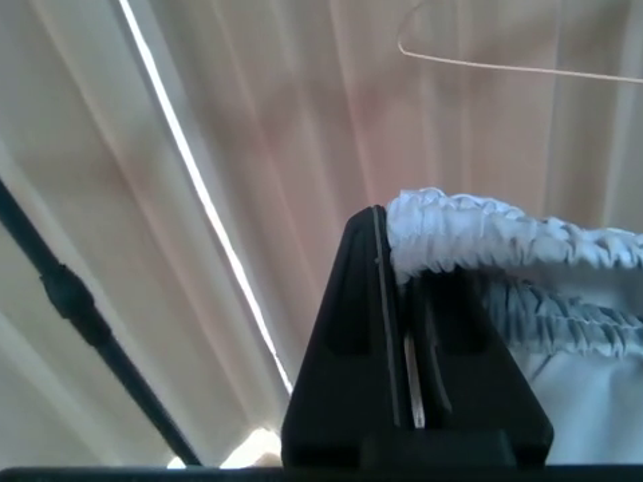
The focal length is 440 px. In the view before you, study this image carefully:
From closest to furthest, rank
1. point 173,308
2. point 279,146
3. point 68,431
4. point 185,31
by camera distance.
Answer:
1. point 185,31
2. point 279,146
3. point 173,308
4. point 68,431

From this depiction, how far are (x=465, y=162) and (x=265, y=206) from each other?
0.389 meters

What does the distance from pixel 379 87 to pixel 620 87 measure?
46.5 centimetres

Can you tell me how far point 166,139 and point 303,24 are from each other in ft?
0.935

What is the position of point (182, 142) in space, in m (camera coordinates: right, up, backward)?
(-0.227, 0.162, -0.729)

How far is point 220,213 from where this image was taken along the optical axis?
0.811 meters

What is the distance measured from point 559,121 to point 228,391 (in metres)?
0.956

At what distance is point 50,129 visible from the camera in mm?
688

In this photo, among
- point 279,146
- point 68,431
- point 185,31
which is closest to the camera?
point 185,31

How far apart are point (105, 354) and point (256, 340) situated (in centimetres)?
53.9

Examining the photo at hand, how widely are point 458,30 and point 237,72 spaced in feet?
1.173

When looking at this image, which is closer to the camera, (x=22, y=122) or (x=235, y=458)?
(x=22, y=122)

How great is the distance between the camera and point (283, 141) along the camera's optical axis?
2.455ft

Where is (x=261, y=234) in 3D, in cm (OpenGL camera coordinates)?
(-11.4, 1.1, -84.9)

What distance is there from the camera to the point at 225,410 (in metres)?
1.118

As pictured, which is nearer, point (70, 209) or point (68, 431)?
point (70, 209)

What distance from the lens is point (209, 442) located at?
1.170 metres

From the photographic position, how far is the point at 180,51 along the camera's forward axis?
2.137 feet

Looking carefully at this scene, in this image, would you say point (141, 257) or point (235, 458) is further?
point (235, 458)

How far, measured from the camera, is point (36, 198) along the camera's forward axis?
749 mm

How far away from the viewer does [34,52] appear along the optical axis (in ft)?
2.066

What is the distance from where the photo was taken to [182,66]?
26.11 inches

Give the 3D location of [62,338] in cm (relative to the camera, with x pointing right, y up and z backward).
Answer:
(-53.4, -20.1, -92.8)
